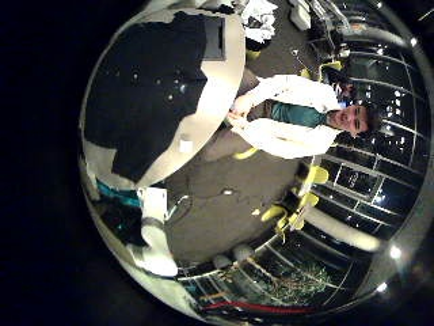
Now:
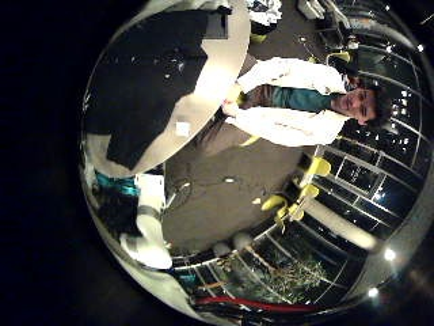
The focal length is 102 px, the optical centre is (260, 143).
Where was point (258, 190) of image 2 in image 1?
[257, 201]
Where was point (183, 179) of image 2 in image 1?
[182, 192]
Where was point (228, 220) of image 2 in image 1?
[228, 232]
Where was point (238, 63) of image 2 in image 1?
[235, 84]
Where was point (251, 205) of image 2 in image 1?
[251, 217]
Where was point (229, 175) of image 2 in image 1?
[228, 187]
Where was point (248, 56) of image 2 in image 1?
[245, 74]
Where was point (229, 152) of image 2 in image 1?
[228, 165]
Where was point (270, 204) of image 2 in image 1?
[270, 215]
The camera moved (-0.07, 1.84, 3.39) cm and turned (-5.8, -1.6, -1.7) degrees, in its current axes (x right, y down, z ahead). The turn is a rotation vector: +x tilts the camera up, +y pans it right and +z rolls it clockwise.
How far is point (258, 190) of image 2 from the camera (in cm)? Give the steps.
In image 1: (257, 201)
Lens distortion: too large to triangulate
Estimated depth ≈ 192.5 cm
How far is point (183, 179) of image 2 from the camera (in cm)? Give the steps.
In image 1: (182, 192)
Lens distortion: too large to triangulate
Estimated depth ≈ 96.7 cm
